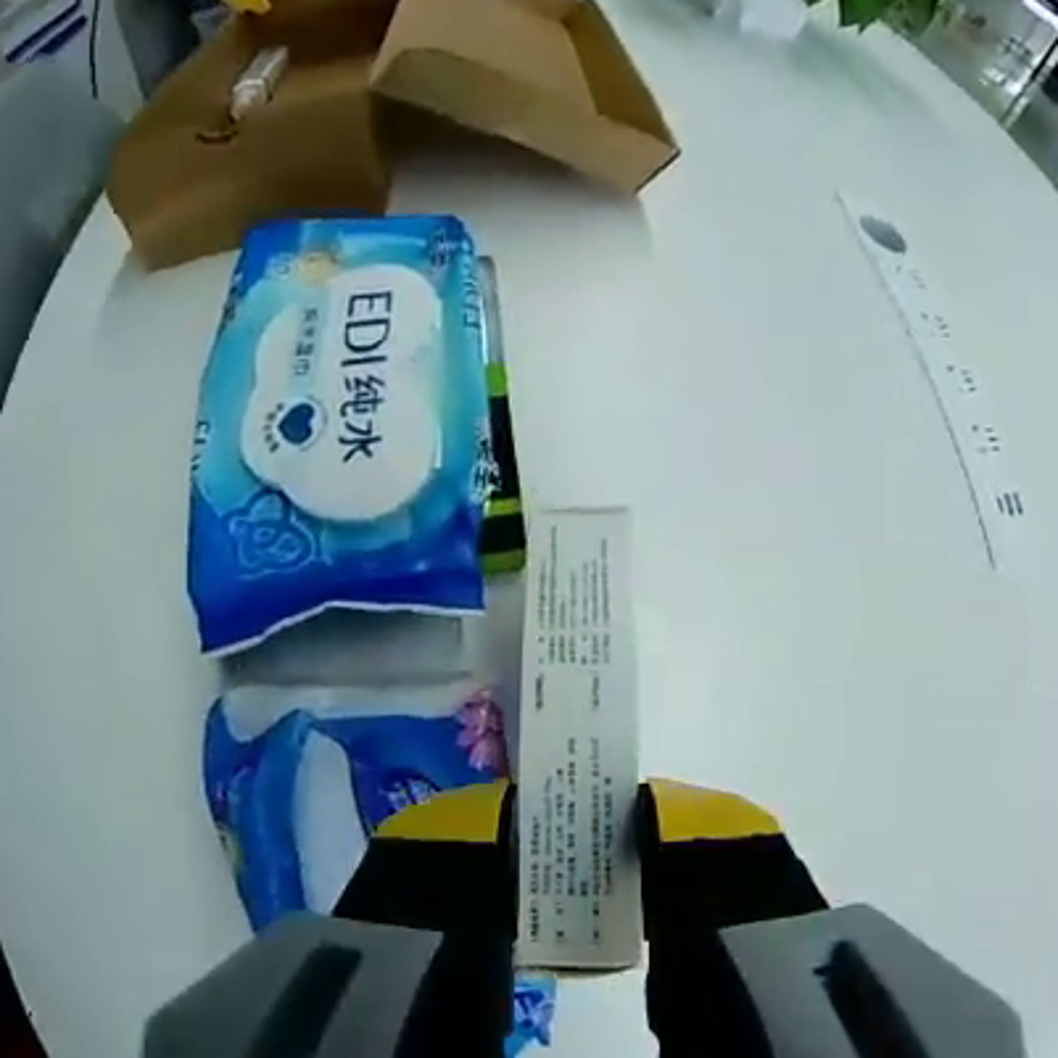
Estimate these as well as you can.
Can you tell whether the long white strip @ (581, 869) is broader than 0.058 m? Reply YES or NO.
Answer:
NO.
distance the blue soft tissue pack @ (310, 769) and the blue wet-wipe pack @ (341, 447)
In m, please.
Answer:
0.103 m.
Checking: how far is the long white strip @ (581, 869) from my camera right now? In m, please.
Answer:
0.096 m.
